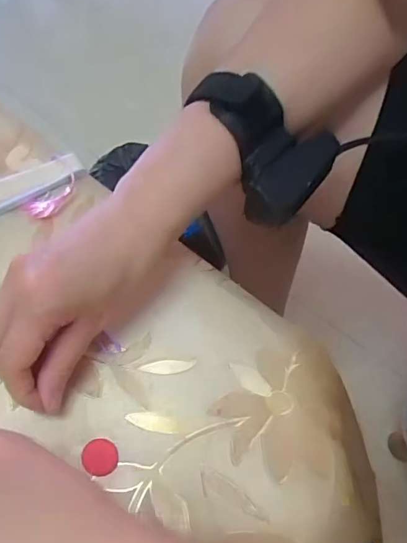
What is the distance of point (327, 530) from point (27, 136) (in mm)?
377

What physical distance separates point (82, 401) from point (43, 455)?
130 mm

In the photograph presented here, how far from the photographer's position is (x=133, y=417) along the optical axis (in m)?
0.29

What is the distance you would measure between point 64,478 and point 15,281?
0.12 metres

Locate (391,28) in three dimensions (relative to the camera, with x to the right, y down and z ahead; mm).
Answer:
(119, -153, 346)

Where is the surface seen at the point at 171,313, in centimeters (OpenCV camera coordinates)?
(-2.2, 3.0, 33.1)

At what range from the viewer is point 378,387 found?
83.9cm

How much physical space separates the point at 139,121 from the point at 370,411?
0.78 m

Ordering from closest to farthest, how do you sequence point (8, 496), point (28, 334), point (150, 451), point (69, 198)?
1. point (8, 496)
2. point (28, 334)
3. point (150, 451)
4. point (69, 198)

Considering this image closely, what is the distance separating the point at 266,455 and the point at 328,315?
59.8 cm

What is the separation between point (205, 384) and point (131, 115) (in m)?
0.92

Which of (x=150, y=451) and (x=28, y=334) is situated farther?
(x=150, y=451)

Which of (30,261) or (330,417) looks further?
(330,417)

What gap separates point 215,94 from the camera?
1.017 ft

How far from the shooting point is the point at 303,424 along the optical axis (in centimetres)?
30.0

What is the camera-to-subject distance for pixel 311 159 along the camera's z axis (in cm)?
33.7

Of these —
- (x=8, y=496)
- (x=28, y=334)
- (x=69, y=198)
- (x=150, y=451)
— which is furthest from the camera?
(x=69, y=198)

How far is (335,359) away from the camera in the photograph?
85.7cm

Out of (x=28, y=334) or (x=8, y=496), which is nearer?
(x=8, y=496)

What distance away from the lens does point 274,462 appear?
0.940 feet

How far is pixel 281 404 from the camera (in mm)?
307

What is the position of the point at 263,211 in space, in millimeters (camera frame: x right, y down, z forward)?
(39, -39, 335)

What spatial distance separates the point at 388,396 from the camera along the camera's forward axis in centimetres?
83.3
